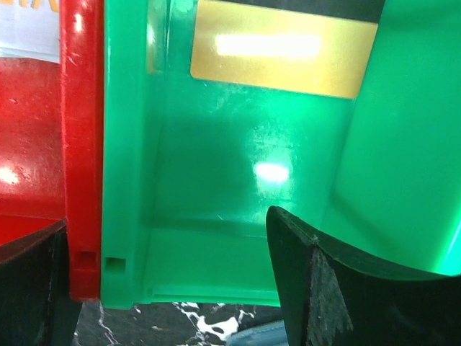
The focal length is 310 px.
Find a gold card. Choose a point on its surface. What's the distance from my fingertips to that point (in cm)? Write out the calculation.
Where the fingertips would meet: at (182, 213), depth ≈ 14.9 cm
Gold card: at (266, 47), depth ≈ 15.0 cm
Ahead = object depth − fingertip depth = 15.0 − 14.9 = 0.1 cm
Right of the fingertips ≈ 4.1 cm
Down from the fingertips ≈ -8.0 cm
Distance = √(ahead² + right² + down²) = √(0.1² + 4.1² + (-8.0)²) = 9.0 cm
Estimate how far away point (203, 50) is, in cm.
14.9
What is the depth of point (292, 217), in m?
0.123
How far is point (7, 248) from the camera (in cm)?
9.2
